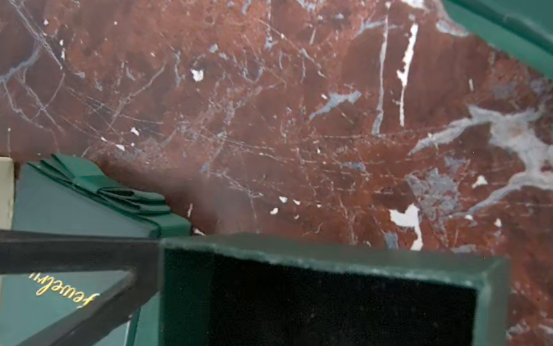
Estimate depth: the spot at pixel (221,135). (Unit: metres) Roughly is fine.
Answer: About 0.19 m from the camera.
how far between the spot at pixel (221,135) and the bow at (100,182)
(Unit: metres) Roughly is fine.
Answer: Roughly 0.06 m in a straight line.
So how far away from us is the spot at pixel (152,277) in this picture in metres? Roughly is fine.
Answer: It's 0.17 m away.
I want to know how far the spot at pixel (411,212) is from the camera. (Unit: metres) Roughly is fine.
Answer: Somewhere near 0.15 m.
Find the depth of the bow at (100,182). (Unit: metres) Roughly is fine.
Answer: That's 0.21 m.
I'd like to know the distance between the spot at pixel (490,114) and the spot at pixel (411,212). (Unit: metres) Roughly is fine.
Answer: roughly 0.04 m
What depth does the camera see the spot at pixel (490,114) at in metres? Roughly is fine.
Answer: Its depth is about 0.13 m.
